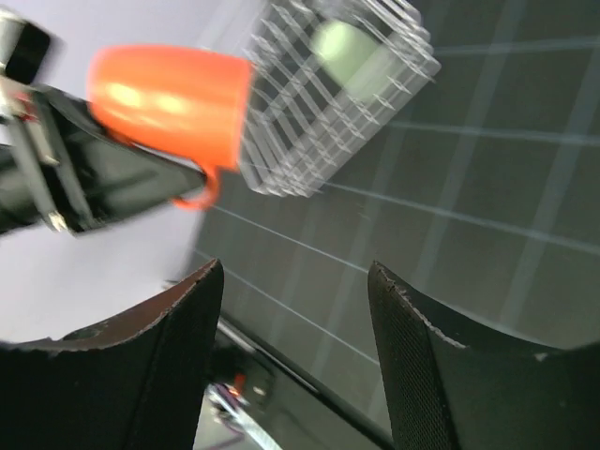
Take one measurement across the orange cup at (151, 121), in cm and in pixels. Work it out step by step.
Real span ~ 10.2 cm
Opposite edges: (92, 112), (241, 137)
Apparent span = sqrt((241 - 92)**2 + (137 - 112)**2) = 151 px
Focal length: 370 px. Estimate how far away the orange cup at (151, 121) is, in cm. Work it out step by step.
Distance from the camera = focal length * real span / apparent span = 370 * 10.2 / 151 = 25.0 cm
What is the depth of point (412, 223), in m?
0.491
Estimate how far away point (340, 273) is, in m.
0.554
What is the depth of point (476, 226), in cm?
43.6
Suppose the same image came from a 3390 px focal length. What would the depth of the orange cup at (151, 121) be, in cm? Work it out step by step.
Distance from the camera = focal length * real span / apparent span = 3390 * 10.2 / 151 = 229.0 cm
